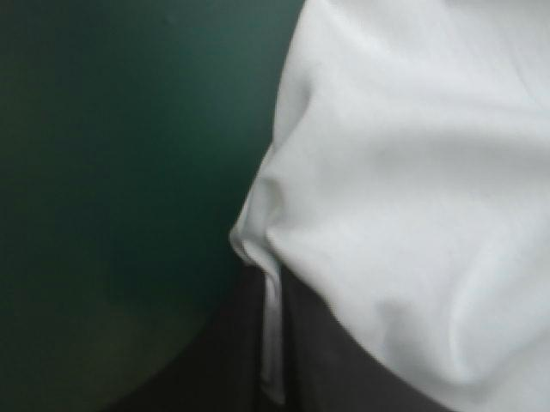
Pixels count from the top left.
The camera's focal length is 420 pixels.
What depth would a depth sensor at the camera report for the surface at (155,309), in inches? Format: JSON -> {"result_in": 4.7}
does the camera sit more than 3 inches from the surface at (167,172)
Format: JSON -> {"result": true}
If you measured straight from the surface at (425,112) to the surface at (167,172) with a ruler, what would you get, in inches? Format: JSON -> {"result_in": 2.7}
